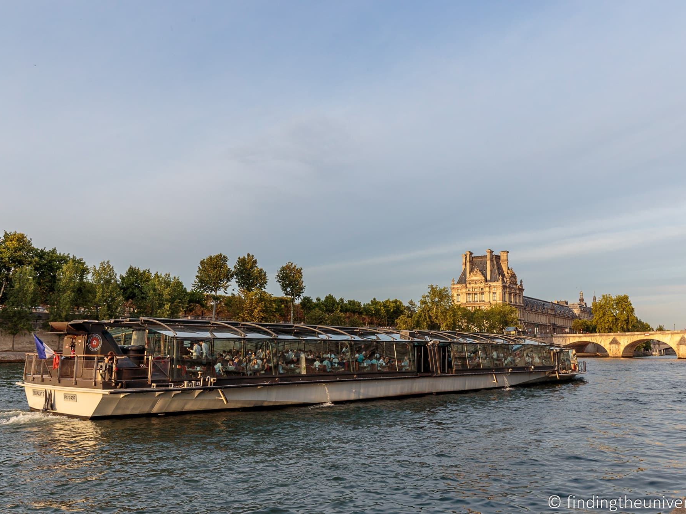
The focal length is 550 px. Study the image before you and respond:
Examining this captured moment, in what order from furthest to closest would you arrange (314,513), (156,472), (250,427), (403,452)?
(250,427)
(403,452)
(156,472)
(314,513)

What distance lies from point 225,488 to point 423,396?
84.9ft

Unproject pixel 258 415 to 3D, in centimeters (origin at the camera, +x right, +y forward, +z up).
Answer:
(-432, 2838, -818)

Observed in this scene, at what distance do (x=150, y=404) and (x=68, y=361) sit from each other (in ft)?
15.9

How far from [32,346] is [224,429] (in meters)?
69.4

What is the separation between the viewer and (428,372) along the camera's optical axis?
133ft

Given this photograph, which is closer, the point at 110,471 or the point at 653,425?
the point at 110,471

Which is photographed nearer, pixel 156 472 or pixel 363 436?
pixel 156 472

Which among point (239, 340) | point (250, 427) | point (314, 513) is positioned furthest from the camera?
point (239, 340)

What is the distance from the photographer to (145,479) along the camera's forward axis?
1669 cm

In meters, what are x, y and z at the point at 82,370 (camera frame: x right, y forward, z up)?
(-12.37, 26.54, -5.44)

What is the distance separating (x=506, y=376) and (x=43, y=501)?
4017cm

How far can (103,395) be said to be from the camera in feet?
81.8

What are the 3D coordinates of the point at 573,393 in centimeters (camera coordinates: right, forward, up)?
(1904, 4505, -1133)

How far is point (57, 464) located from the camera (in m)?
18.2

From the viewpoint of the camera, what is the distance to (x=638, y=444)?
76.0ft

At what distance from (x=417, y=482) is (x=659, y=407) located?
86.4 ft

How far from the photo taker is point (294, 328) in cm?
3437

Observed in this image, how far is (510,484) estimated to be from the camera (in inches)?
660

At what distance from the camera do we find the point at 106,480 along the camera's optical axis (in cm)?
1648

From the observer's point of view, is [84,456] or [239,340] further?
[239,340]

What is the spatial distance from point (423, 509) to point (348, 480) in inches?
127

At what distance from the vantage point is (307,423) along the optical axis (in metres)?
26.8
